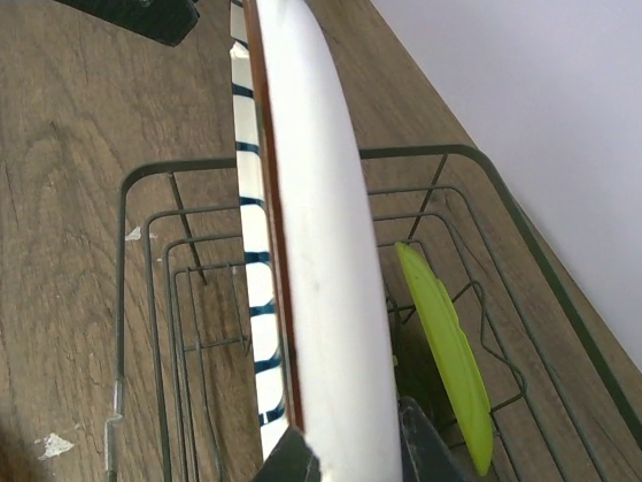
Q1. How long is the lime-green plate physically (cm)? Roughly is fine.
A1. 12 centimeters.

